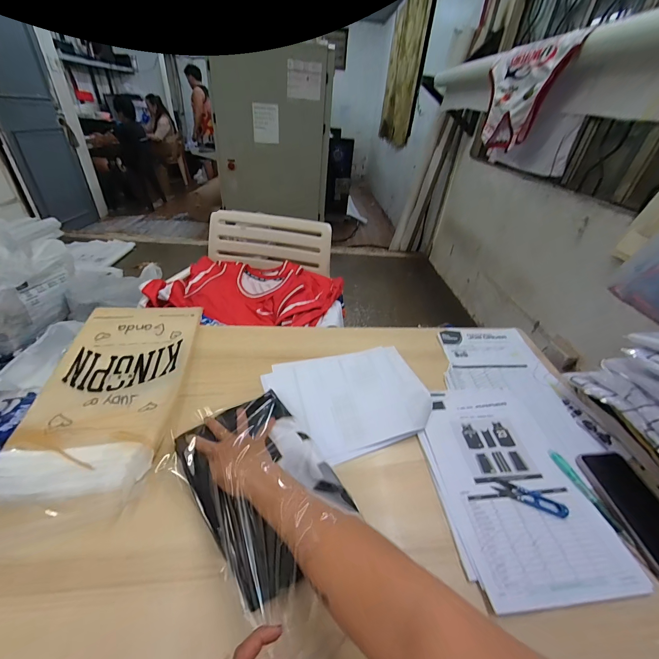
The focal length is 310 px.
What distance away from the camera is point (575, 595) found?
38.0cm

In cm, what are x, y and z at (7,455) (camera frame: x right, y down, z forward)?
(-45.6, 17.8, 43.7)

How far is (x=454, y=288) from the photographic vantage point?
2561 millimetres

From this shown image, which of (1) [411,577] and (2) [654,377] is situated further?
(2) [654,377]

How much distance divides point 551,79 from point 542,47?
17.7cm

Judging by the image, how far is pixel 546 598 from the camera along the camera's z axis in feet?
1.230

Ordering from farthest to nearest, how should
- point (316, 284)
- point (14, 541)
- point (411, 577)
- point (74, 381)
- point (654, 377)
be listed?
1. point (316, 284)
2. point (74, 381)
3. point (654, 377)
4. point (14, 541)
5. point (411, 577)

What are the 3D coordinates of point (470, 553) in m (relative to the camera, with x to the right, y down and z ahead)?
(0.186, 0.295, 0.406)

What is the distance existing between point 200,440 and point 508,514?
0.464 metres

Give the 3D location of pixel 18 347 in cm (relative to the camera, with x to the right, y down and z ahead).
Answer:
(-148.4, 8.8, 146.9)

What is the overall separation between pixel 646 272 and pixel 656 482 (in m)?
0.396

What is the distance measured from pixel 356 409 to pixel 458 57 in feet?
8.853

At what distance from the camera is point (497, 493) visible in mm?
466

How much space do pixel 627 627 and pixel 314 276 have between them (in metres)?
0.951

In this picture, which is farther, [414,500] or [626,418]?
[626,418]

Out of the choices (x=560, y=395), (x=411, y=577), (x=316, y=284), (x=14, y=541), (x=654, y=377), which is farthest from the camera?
(x=316, y=284)

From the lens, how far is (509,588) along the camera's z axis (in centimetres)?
37.8

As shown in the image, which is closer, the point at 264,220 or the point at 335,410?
the point at 335,410

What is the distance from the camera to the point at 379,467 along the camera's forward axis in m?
0.493

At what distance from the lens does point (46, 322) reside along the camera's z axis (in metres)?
1.552

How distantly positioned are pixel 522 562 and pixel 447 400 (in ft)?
0.834

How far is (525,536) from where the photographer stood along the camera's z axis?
0.425 m

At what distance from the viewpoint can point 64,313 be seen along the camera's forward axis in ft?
5.291
